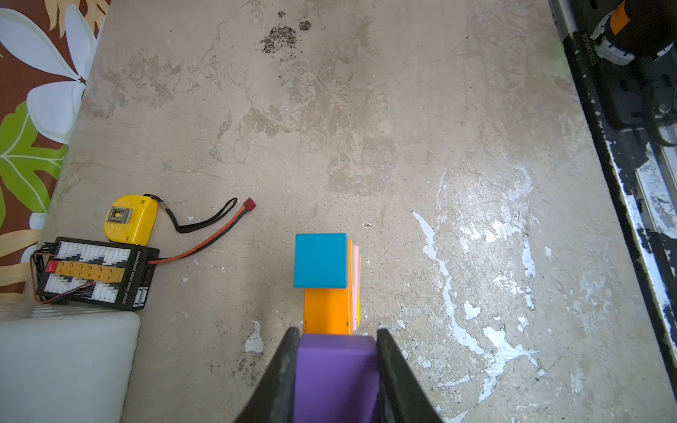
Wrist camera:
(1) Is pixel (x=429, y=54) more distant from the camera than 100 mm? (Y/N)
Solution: Y
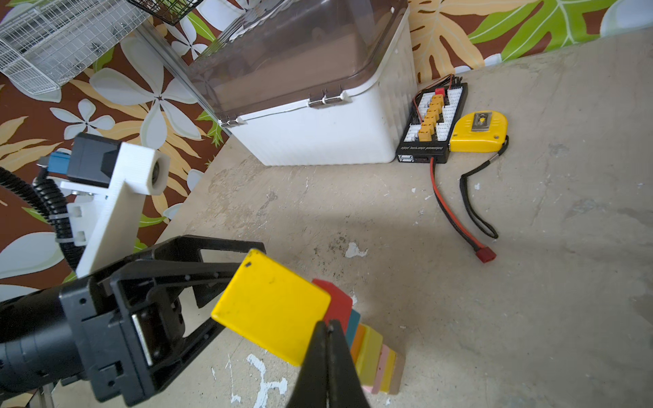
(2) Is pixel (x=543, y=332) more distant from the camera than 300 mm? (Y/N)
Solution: N
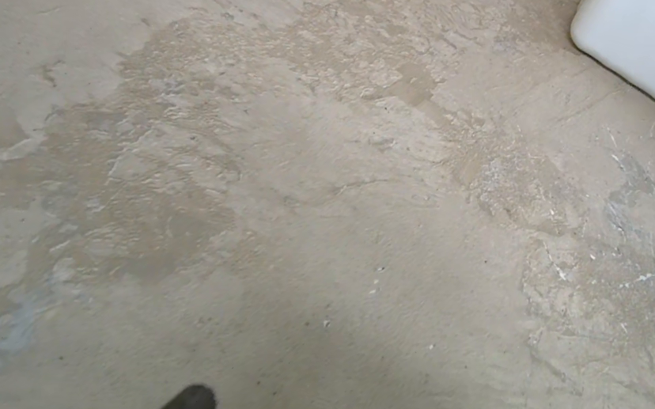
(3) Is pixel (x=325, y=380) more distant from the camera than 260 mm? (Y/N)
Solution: N
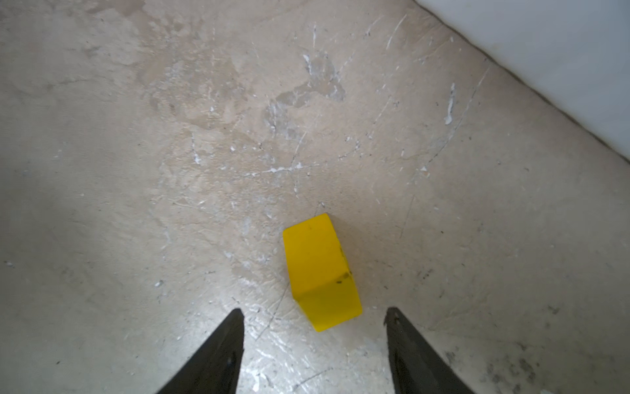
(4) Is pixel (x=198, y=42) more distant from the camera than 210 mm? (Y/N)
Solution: N
